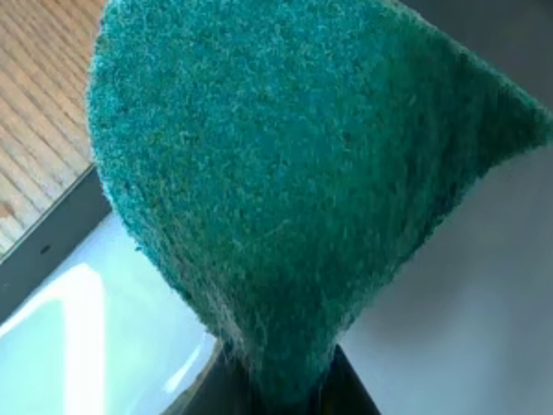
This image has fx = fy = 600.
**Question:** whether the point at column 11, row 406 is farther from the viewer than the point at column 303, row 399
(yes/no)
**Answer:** Yes.

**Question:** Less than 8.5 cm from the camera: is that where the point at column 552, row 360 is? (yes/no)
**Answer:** No.

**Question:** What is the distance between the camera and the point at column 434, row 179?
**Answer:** 8.4 cm.

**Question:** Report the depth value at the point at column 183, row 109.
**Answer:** 8.1 cm.

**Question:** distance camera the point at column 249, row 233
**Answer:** 7.9 cm.

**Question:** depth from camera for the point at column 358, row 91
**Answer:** 8.0 cm.

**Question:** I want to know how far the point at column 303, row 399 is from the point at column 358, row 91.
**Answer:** 4.1 cm.

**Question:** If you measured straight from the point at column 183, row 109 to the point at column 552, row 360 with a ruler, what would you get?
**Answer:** 16.4 cm.

